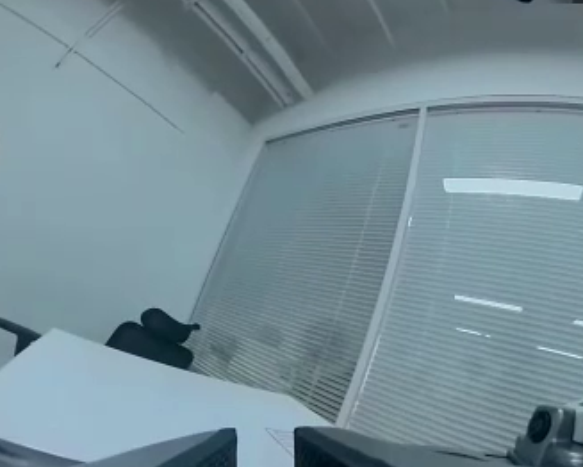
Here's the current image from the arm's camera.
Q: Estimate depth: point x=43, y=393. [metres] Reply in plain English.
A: The camera is separated from point x=43, y=393 by 0.13 m.
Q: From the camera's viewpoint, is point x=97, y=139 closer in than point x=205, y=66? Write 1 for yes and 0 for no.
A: 1
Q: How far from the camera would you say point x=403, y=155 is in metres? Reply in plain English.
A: From the viewpoint of this photo, point x=403, y=155 is 1.27 m away.
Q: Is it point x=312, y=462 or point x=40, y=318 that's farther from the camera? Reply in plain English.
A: As for point x=312, y=462 and point x=40, y=318, the farther away is point x=40, y=318.
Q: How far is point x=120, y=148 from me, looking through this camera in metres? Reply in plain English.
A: The photo places point x=120, y=148 at a depth of 1.43 m.
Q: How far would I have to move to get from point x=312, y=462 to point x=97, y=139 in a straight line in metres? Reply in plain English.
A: The 3D distance between point x=312, y=462 and point x=97, y=139 comes to 1.78 m.
